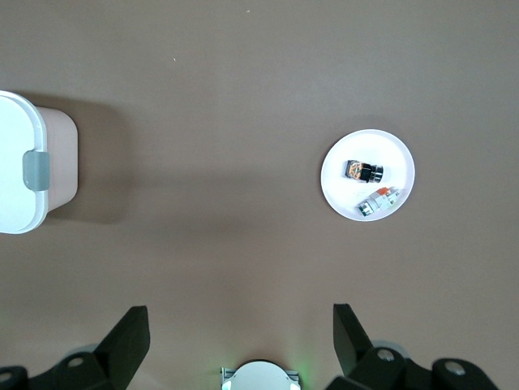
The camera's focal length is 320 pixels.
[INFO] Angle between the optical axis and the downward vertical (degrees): 13
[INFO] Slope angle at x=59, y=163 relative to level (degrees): 78
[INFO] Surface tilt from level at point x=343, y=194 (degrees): 2
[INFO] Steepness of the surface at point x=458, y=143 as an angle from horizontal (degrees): 0
